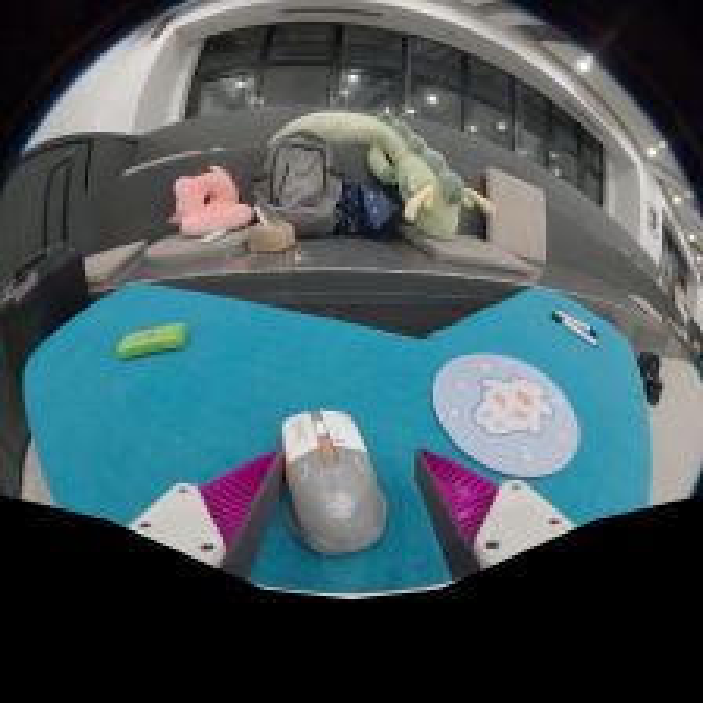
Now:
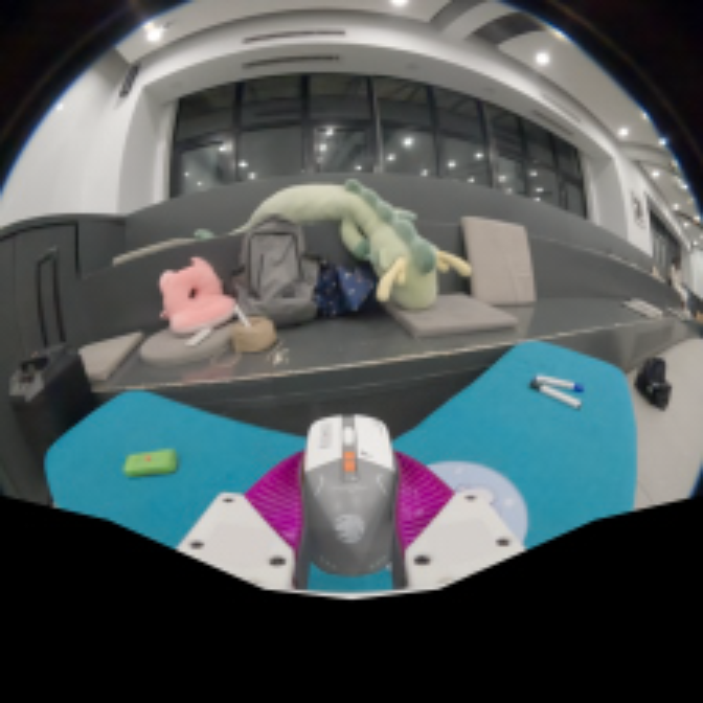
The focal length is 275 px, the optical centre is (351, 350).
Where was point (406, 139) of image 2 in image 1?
[432, 96]
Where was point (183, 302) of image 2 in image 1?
[197, 206]
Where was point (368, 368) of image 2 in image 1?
[393, 276]
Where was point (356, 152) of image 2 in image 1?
[381, 97]
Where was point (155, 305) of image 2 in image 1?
[164, 213]
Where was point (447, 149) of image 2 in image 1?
[473, 111]
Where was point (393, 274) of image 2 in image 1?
[422, 197]
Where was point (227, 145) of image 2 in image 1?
[249, 80]
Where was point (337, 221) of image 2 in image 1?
[365, 146]
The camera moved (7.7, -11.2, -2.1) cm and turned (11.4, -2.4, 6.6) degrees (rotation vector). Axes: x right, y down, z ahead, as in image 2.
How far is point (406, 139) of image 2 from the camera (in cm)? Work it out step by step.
Same point in image 1: (432, 96)
Lens distortion: too large to triangulate
Depth by eye ≈ 216.8 cm
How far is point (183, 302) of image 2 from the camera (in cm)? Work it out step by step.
Same point in image 1: (197, 206)
Lens distortion: too large to triangulate
Depth by eye ≈ 94.8 cm
